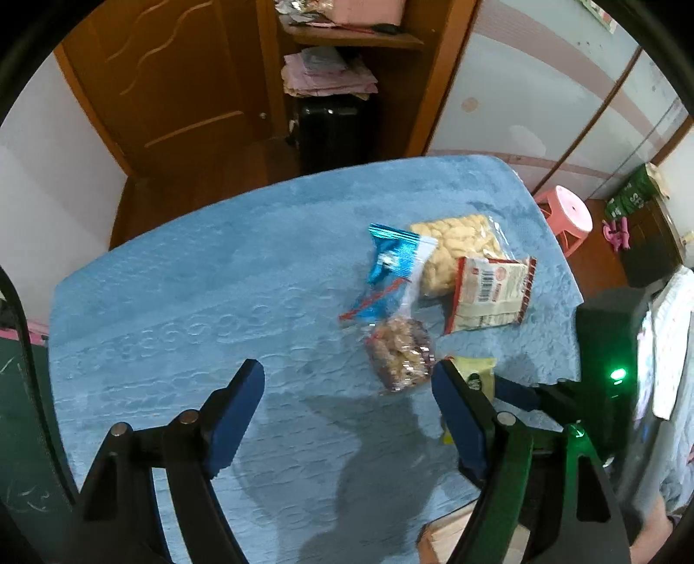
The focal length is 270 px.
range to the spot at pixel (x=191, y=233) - 22.6 cm.
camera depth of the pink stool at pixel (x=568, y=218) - 75.6 cm.
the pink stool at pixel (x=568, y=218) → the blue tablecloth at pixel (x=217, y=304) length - 118.7 cm.
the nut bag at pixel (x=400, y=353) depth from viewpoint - 17.5 cm.
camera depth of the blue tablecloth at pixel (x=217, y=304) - 20.6 cm.
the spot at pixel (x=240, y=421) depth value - 8.5 cm.
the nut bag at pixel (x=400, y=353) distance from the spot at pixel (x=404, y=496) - 12.2 cm.
